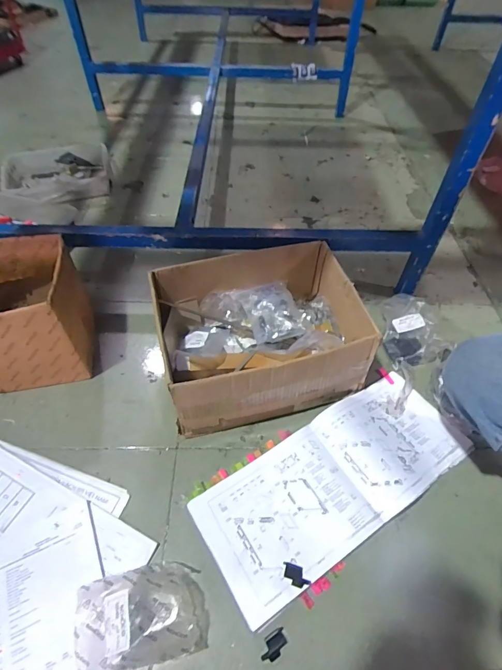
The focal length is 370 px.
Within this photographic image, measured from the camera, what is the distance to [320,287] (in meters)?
0.891

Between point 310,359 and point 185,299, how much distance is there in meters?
0.325

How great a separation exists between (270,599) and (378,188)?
1232 mm

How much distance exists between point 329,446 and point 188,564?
308 millimetres

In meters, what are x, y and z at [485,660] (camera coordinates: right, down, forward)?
(0.332, 0.461, 0.527)

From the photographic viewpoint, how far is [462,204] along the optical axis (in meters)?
1.222

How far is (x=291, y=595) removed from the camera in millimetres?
559

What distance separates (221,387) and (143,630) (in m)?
0.337

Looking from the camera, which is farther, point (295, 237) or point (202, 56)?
point (202, 56)

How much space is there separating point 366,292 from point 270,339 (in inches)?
14.24

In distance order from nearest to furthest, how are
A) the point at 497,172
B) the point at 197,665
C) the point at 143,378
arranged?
the point at 197,665 < the point at 143,378 < the point at 497,172

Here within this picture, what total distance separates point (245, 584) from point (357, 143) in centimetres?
149.1

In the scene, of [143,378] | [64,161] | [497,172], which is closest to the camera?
[143,378]

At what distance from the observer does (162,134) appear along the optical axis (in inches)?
52.85

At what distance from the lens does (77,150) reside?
3.939ft

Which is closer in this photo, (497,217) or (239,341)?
(239,341)

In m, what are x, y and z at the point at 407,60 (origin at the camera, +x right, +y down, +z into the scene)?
(0.764, -1.337, 1.813)

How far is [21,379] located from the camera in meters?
0.729

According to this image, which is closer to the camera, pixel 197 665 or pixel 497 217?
pixel 197 665

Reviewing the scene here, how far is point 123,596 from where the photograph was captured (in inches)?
20.25

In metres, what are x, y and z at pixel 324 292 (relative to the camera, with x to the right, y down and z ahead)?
(0.172, -0.101, 0.875)

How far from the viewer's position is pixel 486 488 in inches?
26.80

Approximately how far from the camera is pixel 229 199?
120.1cm
